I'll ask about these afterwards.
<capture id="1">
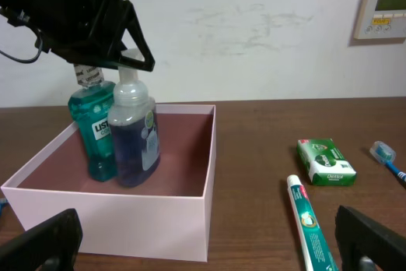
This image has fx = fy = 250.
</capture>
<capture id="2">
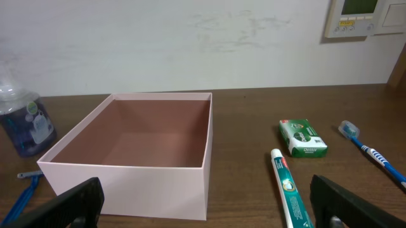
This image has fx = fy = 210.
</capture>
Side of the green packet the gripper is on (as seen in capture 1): left
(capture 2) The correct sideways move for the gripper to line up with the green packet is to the right.
